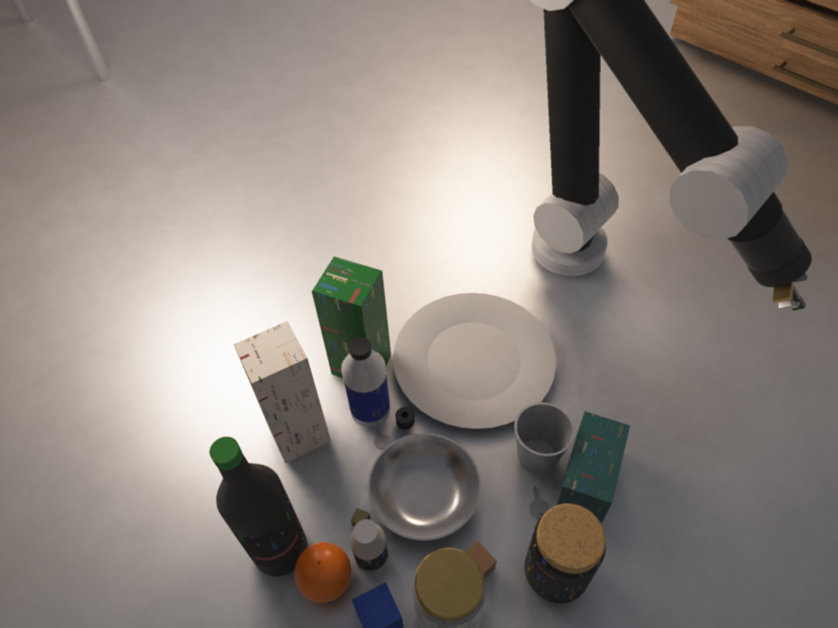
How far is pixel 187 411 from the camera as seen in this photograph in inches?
42.07

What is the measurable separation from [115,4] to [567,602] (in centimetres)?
181.1

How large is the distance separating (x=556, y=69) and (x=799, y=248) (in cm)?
40.8

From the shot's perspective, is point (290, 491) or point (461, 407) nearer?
point (290, 491)

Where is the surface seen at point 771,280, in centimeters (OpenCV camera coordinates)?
(47.3, -4.4, 92.2)

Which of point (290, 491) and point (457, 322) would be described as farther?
point (457, 322)

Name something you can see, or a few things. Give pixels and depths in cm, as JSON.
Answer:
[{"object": "bowl", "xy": [424, 486], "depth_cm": 98.0}]

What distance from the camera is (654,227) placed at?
4.197 feet

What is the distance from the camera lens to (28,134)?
58.87 inches

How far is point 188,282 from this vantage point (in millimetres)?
1228

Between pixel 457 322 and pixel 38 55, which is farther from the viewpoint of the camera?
pixel 38 55

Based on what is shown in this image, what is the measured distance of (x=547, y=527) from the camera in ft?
2.65

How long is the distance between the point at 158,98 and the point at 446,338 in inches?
36.72

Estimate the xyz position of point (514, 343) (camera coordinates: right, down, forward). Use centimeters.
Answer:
(15.6, 4.9, 112.5)

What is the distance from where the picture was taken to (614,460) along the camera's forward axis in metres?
0.92

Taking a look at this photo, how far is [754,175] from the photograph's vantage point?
81.7 centimetres

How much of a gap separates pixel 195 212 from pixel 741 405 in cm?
102.7

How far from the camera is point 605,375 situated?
3.570ft
